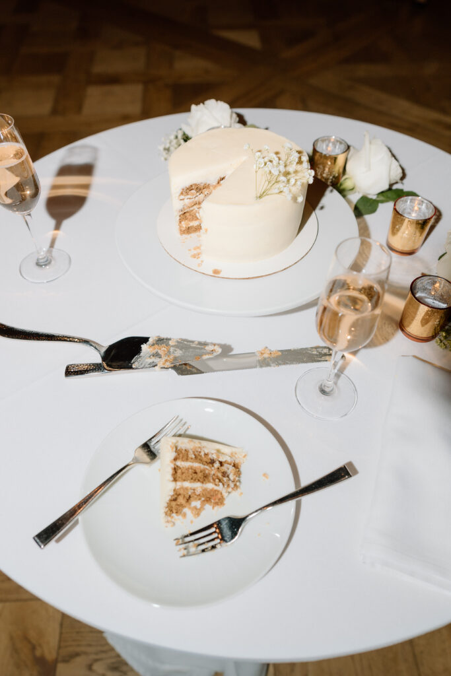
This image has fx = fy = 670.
gripper opening for the cut slice removed from cake @ <196, 476> ... 8.6 centimetres
required jaw opening for the champagne flute @ <345, 322> ... 5.8 centimetres
distance between the silver fork @ <237, 523> and the champagne flute @ <345, 322> ... 21.4 centimetres
